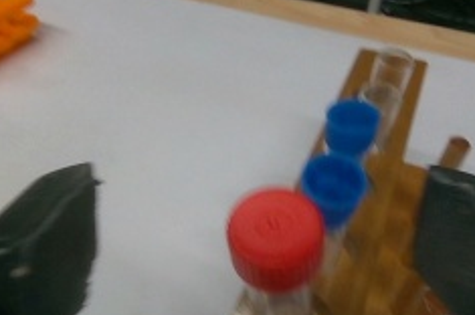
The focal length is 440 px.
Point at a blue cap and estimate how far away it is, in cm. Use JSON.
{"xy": [332, 176], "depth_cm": 11.3}
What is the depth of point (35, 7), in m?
0.48
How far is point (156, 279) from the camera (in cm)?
23.4
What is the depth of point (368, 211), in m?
0.15
